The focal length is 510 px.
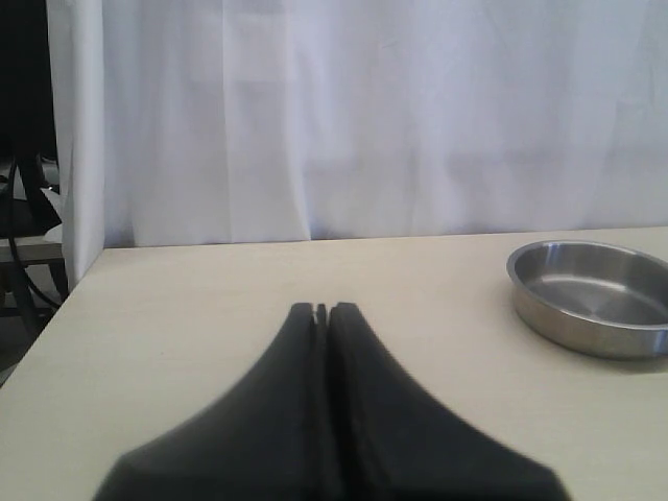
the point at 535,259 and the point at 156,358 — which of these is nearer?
the point at 156,358

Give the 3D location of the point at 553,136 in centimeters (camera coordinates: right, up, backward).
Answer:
(28.8, 11.8, -67.2)

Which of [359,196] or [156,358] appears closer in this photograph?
[156,358]

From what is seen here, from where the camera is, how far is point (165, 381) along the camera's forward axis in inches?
17.81

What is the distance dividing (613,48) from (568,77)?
0.194 ft

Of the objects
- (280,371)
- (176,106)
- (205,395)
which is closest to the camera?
(280,371)

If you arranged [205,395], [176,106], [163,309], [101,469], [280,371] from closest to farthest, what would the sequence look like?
[280,371], [101,469], [205,395], [163,309], [176,106]

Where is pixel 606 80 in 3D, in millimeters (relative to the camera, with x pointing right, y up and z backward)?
(341, 182, -644)

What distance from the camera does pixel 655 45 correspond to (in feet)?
2.059

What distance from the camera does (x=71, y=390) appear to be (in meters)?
0.447

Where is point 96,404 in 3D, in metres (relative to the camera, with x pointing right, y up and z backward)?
(-0.196, -0.147, -0.432)

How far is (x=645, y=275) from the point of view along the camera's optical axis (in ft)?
1.747

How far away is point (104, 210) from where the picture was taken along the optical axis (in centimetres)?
68.6

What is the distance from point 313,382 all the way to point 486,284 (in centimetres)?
53.4

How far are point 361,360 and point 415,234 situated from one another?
0.644 m

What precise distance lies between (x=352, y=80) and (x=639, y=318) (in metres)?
0.405

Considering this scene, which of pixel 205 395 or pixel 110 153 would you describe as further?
pixel 110 153

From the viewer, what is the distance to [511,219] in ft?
2.379

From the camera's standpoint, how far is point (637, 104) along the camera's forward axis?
657 millimetres

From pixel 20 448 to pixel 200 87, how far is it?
1.367ft

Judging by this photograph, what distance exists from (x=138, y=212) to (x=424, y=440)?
685 millimetres

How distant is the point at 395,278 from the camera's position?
61.0 cm

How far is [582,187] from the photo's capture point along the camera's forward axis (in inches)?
27.70
